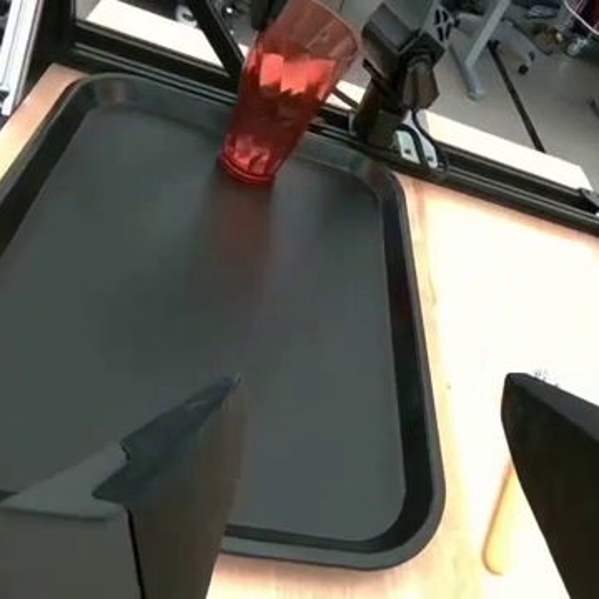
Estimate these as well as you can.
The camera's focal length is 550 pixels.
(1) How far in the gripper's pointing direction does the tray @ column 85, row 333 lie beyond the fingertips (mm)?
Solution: 248 millimetres
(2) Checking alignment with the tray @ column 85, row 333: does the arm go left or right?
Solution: left
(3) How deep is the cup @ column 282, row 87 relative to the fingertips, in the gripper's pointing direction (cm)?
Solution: 40.2 centimetres
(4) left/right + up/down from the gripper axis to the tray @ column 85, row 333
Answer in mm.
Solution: left: 173 millimetres, down: 96 millimetres
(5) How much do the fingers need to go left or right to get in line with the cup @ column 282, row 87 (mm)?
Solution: left: 43 millimetres
